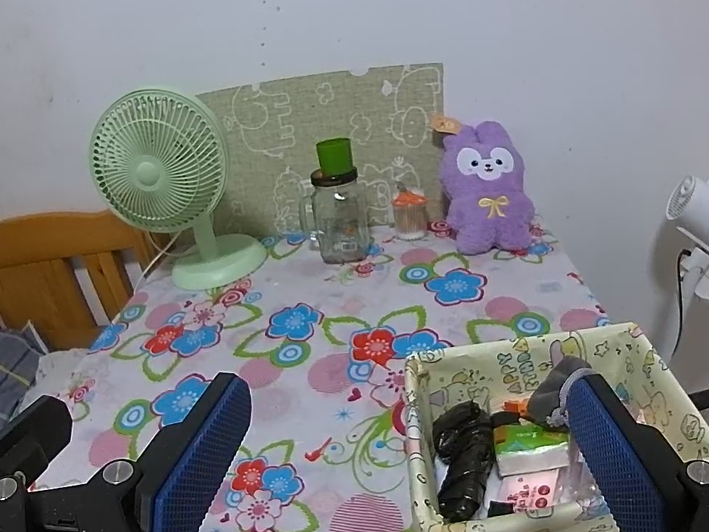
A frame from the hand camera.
**Question:** If the image is rotated 180 degrees, which side of the purple plush bunny does the green desk fan end up on: right or left?
**Answer:** Right.

**Question:** If this shot were displayed mirrored, like a selfie preview, is the green desk fan on the right or left of the purple plush bunny?
**Answer:** Right.

